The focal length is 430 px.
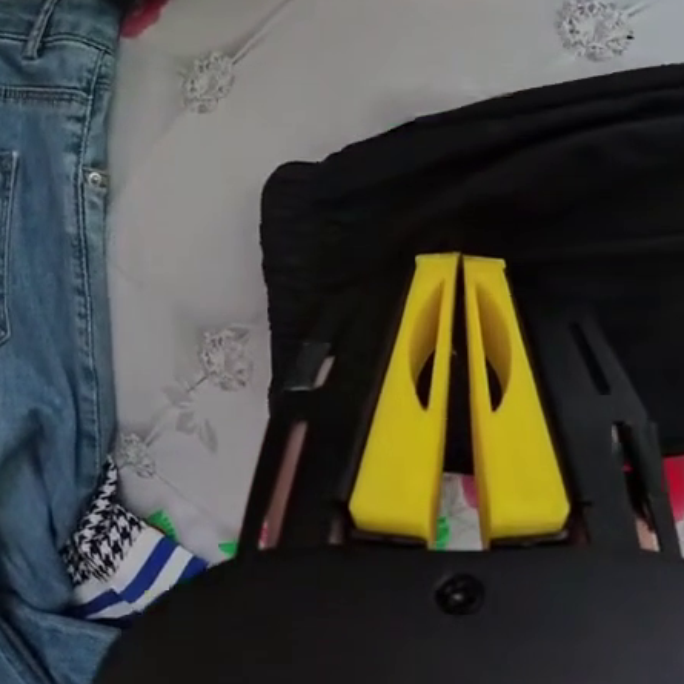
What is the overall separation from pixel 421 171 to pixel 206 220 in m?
0.11

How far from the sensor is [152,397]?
0.26 m

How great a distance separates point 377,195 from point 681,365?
0.517 ft

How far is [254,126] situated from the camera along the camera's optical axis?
0.20m

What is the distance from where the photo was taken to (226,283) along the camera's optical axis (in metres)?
0.22

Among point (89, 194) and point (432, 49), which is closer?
point (432, 49)

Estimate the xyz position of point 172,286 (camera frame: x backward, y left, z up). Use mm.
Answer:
(-235, 94, 27)

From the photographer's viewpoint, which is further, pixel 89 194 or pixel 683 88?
pixel 89 194

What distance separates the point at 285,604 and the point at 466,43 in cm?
19.8

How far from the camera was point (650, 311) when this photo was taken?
0.15 metres

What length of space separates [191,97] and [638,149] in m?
0.22

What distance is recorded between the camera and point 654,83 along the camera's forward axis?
122 mm

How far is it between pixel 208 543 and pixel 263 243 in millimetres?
207

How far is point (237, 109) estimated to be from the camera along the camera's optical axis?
7.76 inches

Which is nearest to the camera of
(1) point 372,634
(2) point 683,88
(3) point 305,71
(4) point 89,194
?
(1) point 372,634

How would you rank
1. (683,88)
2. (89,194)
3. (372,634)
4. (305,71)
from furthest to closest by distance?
1. (89,194)
2. (305,71)
3. (683,88)
4. (372,634)

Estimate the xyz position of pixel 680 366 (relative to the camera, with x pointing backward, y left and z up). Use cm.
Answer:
(-15.1, -14.5, -1.7)

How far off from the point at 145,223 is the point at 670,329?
0.27 meters

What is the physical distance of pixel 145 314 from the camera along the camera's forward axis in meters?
0.25

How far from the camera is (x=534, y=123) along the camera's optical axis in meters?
0.15

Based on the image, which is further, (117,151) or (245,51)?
(117,151)

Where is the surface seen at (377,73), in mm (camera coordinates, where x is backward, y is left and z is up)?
(-168, -10, 118)

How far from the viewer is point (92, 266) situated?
0.796ft
